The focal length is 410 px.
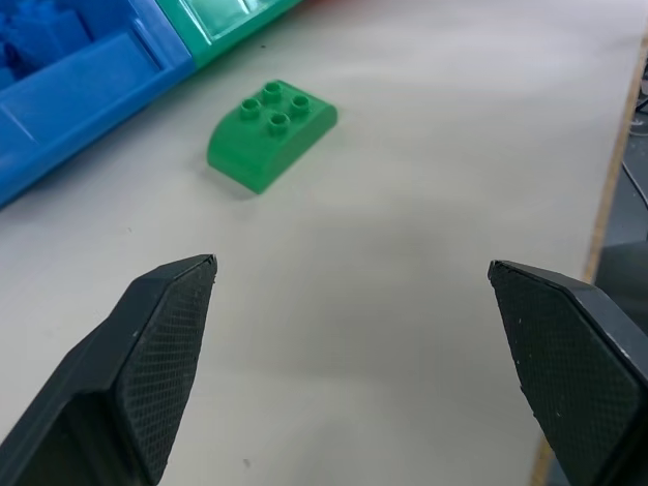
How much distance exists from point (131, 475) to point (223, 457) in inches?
2.07

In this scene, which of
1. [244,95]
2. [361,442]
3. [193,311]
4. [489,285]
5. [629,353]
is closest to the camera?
[629,353]

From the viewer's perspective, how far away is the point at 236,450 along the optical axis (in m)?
0.112

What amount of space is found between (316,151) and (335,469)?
0.134m

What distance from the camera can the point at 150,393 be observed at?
64 millimetres

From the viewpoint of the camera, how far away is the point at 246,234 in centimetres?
16.4

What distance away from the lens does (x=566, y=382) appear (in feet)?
0.232

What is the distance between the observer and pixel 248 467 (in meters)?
0.110

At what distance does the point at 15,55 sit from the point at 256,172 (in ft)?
0.456

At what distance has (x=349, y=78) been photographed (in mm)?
227

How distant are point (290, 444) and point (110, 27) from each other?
7.14 inches

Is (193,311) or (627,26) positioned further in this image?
(627,26)

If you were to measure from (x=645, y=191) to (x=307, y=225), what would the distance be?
166 millimetres

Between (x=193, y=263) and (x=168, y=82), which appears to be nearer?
(x=193, y=263)

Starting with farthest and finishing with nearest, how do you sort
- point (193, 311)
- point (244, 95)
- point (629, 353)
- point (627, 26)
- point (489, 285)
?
point (627, 26) > point (244, 95) > point (489, 285) > point (193, 311) > point (629, 353)

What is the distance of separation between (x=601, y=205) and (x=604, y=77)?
110 mm

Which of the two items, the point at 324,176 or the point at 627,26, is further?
the point at 627,26

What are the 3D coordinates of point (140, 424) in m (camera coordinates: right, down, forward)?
(-0.028, 0.028, 0.061)

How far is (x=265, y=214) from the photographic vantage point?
170mm

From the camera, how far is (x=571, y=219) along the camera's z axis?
17.1 cm

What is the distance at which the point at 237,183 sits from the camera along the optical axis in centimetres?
18.0

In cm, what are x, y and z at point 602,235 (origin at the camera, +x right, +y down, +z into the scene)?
(11.5, -0.3, 16.7)

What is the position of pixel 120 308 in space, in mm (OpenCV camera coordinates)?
(-34, 11, 68)
